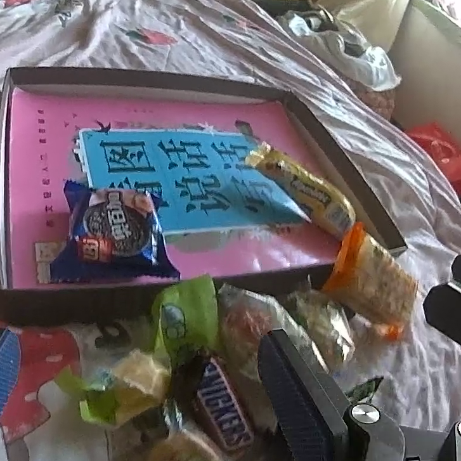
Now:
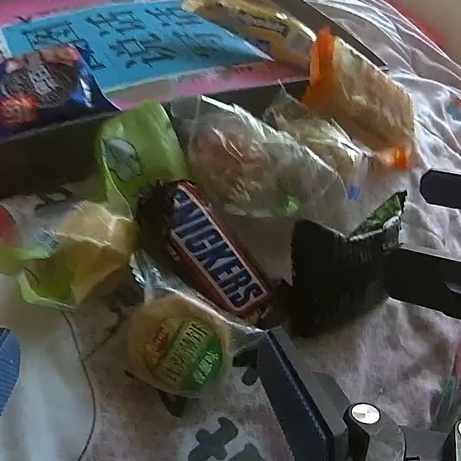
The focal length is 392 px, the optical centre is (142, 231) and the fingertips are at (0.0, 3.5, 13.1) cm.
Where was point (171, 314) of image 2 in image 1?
[183, 449]
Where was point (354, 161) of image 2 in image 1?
[345, 356]
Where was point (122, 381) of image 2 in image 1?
out of view
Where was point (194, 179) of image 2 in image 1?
[223, 348]
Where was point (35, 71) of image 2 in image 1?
[113, 211]
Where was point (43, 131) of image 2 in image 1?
[115, 286]
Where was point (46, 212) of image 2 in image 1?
[107, 352]
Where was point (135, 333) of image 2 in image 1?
[155, 456]
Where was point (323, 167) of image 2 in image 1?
[319, 360]
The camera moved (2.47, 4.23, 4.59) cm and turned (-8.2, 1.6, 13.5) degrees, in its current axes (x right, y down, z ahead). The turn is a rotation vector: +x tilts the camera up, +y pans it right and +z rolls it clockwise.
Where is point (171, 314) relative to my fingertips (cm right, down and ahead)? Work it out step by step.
In image 1: (183, 449)
Lens distortion: too large to triangulate
Depth ≈ 12.5 cm
Right of the camera = (x − centre x) × depth / focal length = (171 − 142) × 12.5 / 392 = 0.9 cm
Down from the camera = (y − centre y) × depth / focal length = (314 − 231) × 12.5 / 392 = 2.6 cm
Offset = (right, down, depth) − fingertips = (0.9, 2.6, 12.5) − (0.0, 3.5, 13.1) = (0.9, -0.9, -0.6) cm
If I closed now, would that point be between the fingertips? yes
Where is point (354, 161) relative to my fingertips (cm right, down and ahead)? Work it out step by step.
In image 1: (345, 356)
Lens distortion: too large to triangulate
Depth ≈ 14.8 cm
Right of the camera ≈ 9.1 cm
Down from the camera ≈ -3.0 cm
Offset = (right, down, depth) − fingertips = (9.1, -3.0, 14.8) − (0.0, 3.5, 13.1) = (9.1, -6.5, 1.7) cm
If I closed now, would that point be between the fingertips? no
